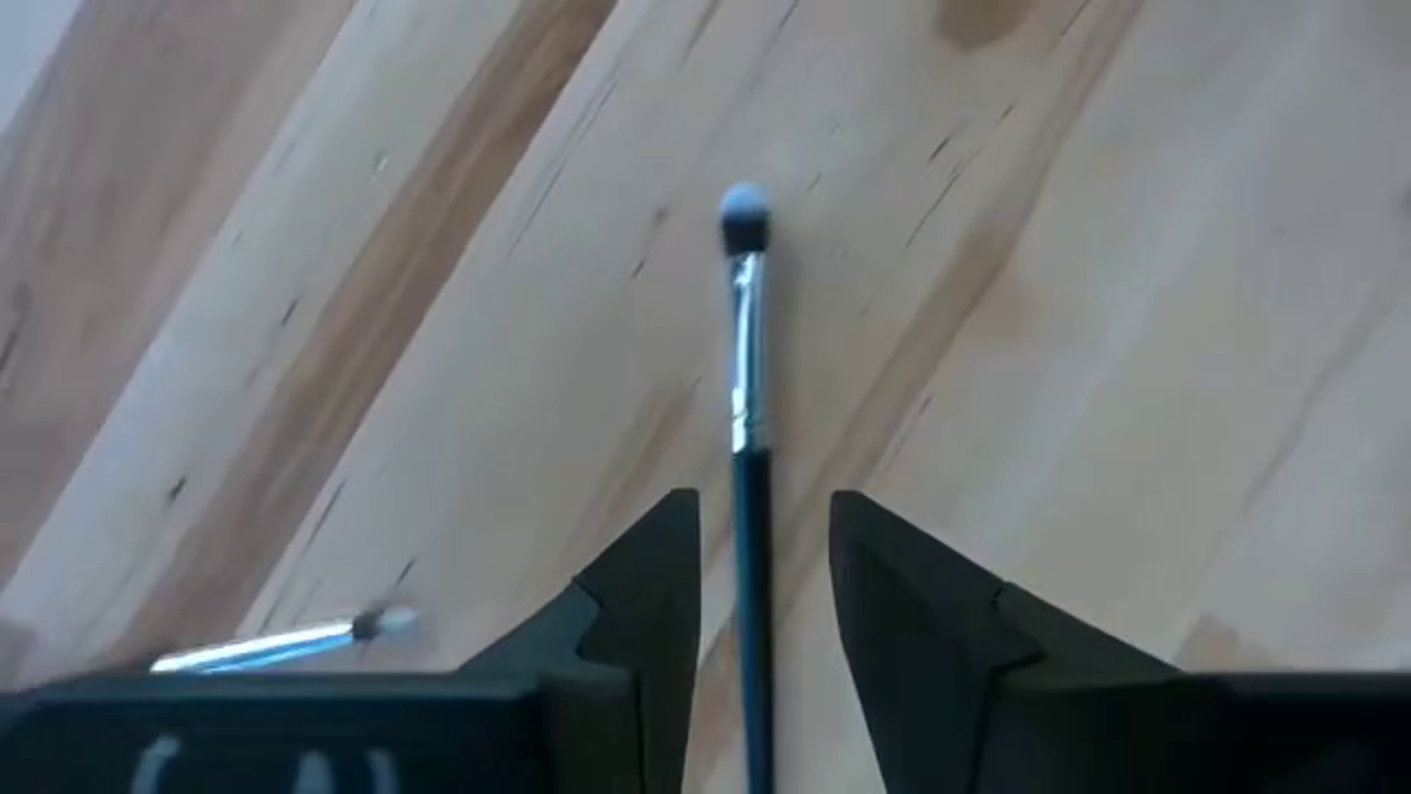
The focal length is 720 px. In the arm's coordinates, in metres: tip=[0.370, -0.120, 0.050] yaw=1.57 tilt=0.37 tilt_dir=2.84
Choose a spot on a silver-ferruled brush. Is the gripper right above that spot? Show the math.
Silver-ferruled brush: pixel (750, 398)
Where the gripper would land: (736, 495)
Error right in the picture ≈ 0.003 m
Error up in the picture ≈ 0.021 m
Picture right, in the arm's axes = (cos(yaw), sin(yaw)) = (cos(1.57), sin(1.57)) = (0.001, 1.000)
Picture up, in the arm's axes = (-sin(yaw), cos(yaw)) = (-1.000, 0.001)
Move = error right · picture right + error up · picture up = 0.003 · (0.001, 1.000) + 0.021 · (-1.000, 0.001) = (-0.021, 0.003) m
Goal = tip + move = (0.370, -0.120) + (-0.021, 0.003) = (0.349, -0.117) m
Length of the move = √((-0.021)² + 0.003²) = 0.021 m
Lined up (within 0.02 m)? 0.021 ≥ 0.02, so no
